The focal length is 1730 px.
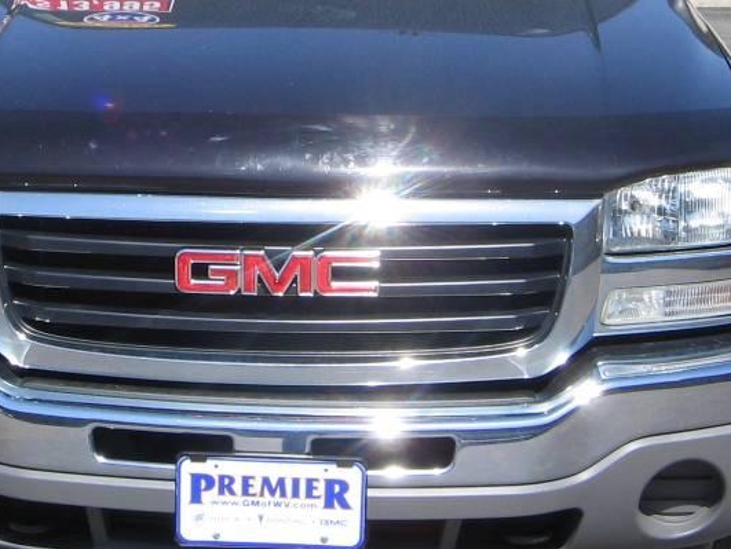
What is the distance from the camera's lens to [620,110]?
3281mm

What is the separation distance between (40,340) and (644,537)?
46.0 inches

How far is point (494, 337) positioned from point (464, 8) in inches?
38.7

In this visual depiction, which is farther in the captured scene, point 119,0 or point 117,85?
point 119,0

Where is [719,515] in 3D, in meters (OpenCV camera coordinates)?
(0.66, 0.45, 3.31)

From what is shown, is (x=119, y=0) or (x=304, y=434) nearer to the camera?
(x=304, y=434)

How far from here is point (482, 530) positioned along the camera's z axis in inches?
126

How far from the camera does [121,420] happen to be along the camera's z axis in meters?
3.07

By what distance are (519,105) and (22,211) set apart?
945mm

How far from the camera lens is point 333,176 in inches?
120

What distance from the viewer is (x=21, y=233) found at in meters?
3.12

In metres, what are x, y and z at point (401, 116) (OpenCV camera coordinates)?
(0.07, -0.29, 3.17)

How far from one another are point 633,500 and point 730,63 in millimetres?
1011

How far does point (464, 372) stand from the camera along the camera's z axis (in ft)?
10.3

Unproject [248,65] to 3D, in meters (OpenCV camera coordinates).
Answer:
(-0.23, -0.41, 3.38)

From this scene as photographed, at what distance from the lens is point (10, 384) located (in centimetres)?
313

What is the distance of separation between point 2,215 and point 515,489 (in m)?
1.04

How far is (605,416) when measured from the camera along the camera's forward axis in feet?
10.3

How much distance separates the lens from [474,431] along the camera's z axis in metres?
3.08

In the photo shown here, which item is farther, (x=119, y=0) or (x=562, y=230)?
(x=119, y=0)

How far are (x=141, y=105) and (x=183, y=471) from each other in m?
0.69
